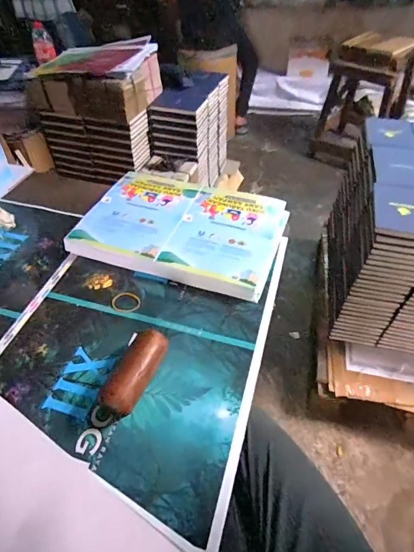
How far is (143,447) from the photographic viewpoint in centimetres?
38.7

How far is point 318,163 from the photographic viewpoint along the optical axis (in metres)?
2.351

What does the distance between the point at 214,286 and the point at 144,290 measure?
0.104 m

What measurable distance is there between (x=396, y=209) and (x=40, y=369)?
0.936 meters

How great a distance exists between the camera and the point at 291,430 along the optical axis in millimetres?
1207

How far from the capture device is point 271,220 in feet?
2.001

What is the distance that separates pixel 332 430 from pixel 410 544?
0.333 meters

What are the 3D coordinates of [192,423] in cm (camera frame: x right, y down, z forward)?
(-1.6, 16.6, 40.6)

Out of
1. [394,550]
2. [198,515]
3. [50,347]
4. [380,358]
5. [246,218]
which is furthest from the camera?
[380,358]

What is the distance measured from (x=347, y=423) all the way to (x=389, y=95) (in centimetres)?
180.5

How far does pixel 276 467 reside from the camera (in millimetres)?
504

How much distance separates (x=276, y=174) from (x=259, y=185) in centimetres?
13.2

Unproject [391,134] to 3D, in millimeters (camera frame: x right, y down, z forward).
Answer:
(634, -485, 1236)

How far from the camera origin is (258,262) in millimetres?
539

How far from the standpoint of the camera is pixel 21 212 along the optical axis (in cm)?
71.3

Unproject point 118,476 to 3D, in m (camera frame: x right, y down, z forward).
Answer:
(-0.091, 0.204, 0.367)

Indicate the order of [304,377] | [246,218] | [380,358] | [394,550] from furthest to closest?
1. [304,377]
2. [380,358]
3. [394,550]
4. [246,218]

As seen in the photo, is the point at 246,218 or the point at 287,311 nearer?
the point at 246,218

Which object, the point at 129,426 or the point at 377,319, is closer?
the point at 129,426

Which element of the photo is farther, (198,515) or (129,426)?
(129,426)

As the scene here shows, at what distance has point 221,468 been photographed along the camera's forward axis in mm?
377

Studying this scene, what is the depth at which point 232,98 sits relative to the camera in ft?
8.562

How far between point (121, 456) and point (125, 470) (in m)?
0.014
